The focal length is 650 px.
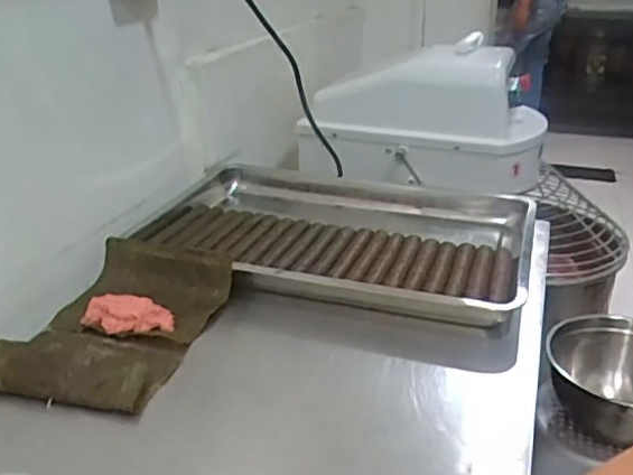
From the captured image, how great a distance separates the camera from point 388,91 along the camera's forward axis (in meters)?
1.304

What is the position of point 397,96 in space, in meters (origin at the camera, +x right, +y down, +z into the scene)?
(0.164, -0.285, 1.309)

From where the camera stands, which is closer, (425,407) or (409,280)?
(425,407)

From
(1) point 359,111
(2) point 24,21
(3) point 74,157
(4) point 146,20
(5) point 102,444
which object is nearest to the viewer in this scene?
(5) point 102,444

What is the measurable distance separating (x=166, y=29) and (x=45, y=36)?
0.929 feet

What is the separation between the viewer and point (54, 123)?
0.913 metres

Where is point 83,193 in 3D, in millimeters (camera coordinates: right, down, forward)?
(-347, -66, 972)

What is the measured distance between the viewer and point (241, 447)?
2.110ft

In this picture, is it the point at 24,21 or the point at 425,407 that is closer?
the point at 425,407

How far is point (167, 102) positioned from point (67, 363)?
562 millimetres

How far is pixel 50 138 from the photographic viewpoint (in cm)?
91.4

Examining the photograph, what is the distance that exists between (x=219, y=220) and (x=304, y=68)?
0.877 metres

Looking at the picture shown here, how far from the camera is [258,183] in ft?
4.116

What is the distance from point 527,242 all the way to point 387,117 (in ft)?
1.645

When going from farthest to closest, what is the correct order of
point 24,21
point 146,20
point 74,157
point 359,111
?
point 359,111, point 146,20, point 74,157, point 24,21

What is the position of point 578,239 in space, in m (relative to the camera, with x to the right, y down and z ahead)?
(0.559, 0.004, 1.372)

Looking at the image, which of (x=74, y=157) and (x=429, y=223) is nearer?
(x=74, y=157)

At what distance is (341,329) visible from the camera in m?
0.827

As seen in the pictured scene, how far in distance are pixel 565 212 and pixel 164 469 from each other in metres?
1.078

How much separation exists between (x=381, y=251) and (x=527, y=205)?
29.1 centimetres

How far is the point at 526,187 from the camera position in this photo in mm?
1387

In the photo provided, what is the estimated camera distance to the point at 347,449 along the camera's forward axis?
0.637m

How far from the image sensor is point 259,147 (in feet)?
4.774
